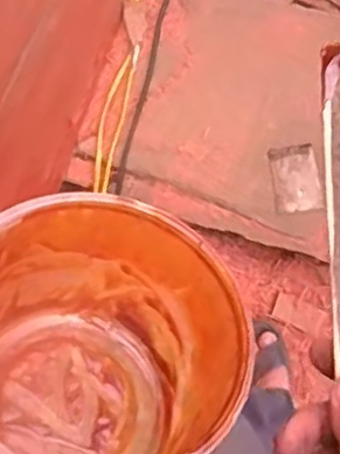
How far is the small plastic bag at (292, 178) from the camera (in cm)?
123.5
